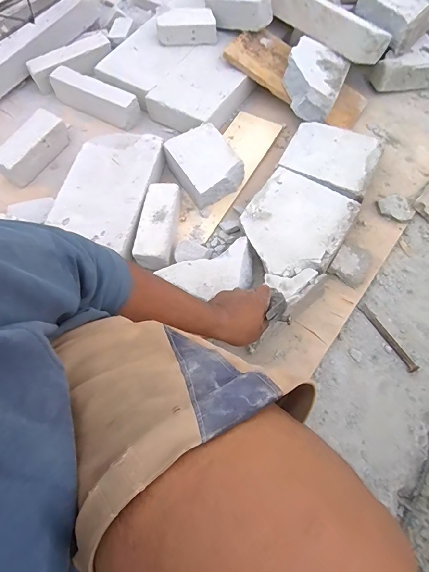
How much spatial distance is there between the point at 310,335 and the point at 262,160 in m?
0.497

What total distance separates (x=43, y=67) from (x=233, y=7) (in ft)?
1.858

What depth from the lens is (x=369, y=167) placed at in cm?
84.1

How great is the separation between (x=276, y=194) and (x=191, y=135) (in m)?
0.272

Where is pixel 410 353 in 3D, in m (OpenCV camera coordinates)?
(0.408, 0.139, 0.734)

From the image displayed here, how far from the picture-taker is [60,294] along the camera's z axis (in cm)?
29.0

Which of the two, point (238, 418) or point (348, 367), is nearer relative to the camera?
point (238, 418)

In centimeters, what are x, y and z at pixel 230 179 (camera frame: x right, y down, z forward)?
(3.9, -25.8, 85.6)

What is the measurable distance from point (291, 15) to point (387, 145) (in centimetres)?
45.2

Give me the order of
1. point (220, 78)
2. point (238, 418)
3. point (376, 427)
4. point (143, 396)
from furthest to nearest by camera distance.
point (220, 78) > point (376, 427) > point (143, 396) > point (238, 418)

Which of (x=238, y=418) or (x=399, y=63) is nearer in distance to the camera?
(x=238, y=418)

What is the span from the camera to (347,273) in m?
0.770

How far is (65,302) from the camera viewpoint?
29.9 centimetres

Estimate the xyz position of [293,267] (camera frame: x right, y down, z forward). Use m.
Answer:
(0.161, -0.037, 0.727)

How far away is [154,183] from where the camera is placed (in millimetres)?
846

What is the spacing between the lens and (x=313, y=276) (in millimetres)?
708

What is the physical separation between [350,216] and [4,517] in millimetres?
781

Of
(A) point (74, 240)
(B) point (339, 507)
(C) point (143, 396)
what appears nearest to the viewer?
(B) point (339, 507)

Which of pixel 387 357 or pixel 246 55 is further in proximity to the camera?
pixel 246 55

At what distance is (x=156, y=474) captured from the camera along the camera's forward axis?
0.595 ft

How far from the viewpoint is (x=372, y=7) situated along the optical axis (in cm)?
106.2

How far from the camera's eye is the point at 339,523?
0.517ft

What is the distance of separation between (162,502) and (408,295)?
768 millimetres
